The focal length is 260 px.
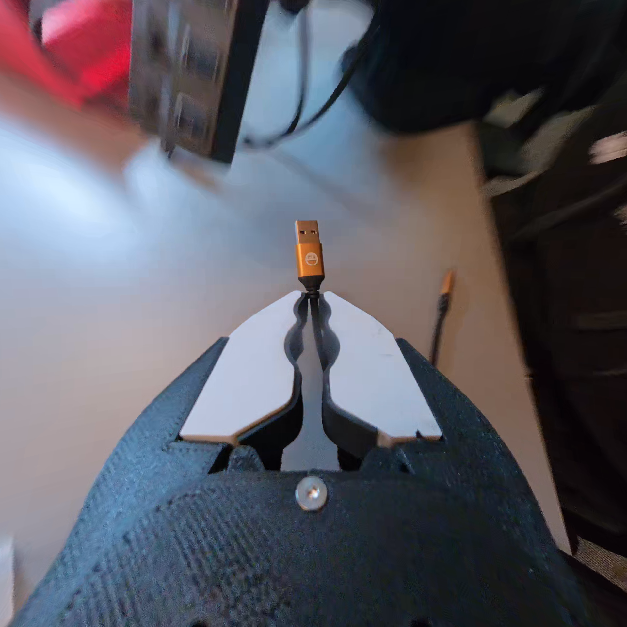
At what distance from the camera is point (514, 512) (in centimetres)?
5.1

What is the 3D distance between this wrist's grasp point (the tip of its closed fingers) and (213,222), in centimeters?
12.0

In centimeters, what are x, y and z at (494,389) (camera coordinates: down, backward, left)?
(5.6, -19.4, -13.4)

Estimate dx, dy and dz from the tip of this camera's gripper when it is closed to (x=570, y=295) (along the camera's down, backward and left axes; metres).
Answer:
(-0.005, -0.051, -0.191)

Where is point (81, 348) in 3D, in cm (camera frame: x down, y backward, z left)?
(2.2, -16.5, 14.5)

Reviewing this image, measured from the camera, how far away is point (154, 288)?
18.4 centimetres

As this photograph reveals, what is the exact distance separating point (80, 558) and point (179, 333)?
144 millimetres

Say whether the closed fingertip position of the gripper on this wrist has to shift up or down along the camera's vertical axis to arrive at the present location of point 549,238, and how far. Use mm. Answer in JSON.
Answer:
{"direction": "up", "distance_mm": 52}

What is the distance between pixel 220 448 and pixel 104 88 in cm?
33.4

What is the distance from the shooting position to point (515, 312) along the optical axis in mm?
224

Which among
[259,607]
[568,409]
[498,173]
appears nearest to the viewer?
[259,607]

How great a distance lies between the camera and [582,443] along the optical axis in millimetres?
193

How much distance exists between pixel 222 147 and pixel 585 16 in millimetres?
348

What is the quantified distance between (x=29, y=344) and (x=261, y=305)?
14.2 centimetres

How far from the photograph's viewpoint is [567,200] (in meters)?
0.213

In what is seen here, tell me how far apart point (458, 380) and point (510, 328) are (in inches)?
2.72

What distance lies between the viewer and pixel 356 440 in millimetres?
69

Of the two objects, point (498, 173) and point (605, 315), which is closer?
point (605, 315)

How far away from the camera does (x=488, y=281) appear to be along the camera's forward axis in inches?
8.88

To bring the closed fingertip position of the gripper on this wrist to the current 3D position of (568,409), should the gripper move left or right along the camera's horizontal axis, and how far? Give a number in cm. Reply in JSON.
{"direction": "right", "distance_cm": 18.6}

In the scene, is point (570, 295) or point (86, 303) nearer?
point (86, 303)

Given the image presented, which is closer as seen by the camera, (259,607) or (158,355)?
(259,607)

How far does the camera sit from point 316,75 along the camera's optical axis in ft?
0.924

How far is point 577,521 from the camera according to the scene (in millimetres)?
246

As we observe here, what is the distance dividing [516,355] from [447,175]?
0.181 metres

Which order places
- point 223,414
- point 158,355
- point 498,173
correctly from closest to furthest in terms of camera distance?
point 223,414
point 158,355
point 498,173

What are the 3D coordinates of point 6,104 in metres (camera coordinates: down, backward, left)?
(-0.172, -0.216, 0.252)
